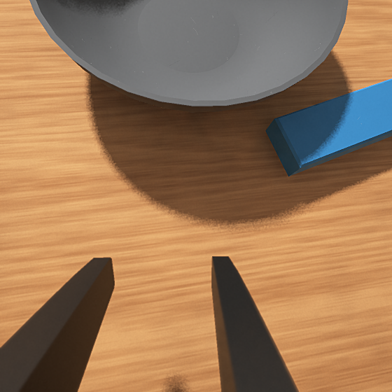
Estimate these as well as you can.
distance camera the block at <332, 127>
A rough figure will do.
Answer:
16 cm
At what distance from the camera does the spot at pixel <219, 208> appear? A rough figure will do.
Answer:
16 cm
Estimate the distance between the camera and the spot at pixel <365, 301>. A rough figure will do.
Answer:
16 cm
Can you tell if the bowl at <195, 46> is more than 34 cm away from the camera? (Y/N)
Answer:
N
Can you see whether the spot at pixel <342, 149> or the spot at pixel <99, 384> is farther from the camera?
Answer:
The spot at pixel <342, 149>
